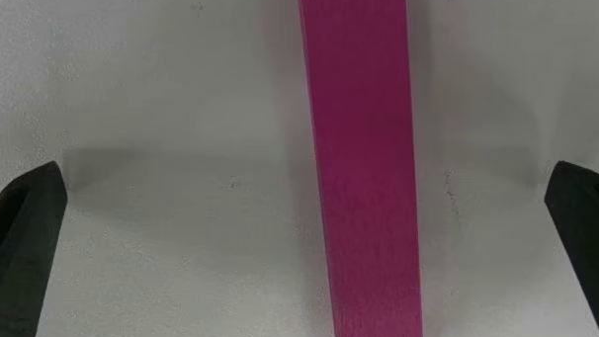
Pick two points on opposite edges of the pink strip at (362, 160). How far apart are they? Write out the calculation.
Real size ≈ 1.8 cm
Opposite edges: (317, 164), (414, 156)
Size in pixels = √((414 − 317)² + (164 − 156)²) = 97 px
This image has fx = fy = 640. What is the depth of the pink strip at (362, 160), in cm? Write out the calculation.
Distance = focal length × real size ÷ size in pixels = 640 × 1.8 ÷ 97 = 11.9 cm
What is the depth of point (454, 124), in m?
0.124
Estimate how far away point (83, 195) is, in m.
0.129
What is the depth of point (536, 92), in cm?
12.2
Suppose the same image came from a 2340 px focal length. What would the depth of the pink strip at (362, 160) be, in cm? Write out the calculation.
Distance = focal length × real size ÷ size in pixels = 2340 × 1.8 ÷ 97 = 43.4 cm
